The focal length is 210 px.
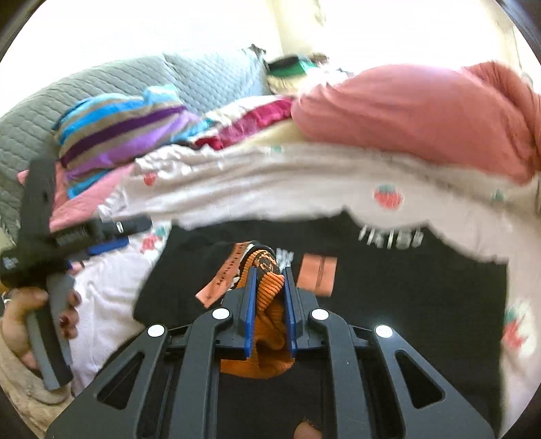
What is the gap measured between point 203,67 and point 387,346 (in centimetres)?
144.2

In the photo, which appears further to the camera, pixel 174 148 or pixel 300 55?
pixel 300 55

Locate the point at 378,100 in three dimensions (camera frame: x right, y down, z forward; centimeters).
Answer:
(23.8, -26.4, 36.5)

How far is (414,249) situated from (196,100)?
121.8 centimetres

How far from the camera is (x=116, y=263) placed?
0.994 ft

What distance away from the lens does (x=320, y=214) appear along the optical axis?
1.025 feet

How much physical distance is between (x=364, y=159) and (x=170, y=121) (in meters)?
0.666

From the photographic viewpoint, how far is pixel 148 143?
587 mm

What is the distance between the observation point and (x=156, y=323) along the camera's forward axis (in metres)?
0.175

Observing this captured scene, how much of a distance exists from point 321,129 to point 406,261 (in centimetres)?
42.0

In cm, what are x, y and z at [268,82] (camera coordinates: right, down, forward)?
(-1.7, -121.7, 159.1)

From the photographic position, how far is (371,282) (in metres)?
0.205

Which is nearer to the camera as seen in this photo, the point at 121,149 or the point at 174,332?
the point at 174,332

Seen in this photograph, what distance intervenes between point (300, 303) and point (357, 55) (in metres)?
2.793

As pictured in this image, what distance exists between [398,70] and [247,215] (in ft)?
1.524

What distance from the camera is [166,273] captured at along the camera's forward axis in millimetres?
238

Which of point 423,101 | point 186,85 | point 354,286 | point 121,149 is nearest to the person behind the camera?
point 354,286

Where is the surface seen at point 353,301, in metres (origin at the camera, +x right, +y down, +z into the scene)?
(0.084, 0.084, 0.192)

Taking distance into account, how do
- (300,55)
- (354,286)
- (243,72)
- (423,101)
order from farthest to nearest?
(300,55), (243,72), (423,101), (354,286)

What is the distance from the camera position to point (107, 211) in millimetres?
443

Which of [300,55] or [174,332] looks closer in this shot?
[174,332]

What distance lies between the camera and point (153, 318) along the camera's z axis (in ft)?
0.588

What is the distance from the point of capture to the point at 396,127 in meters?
0.359
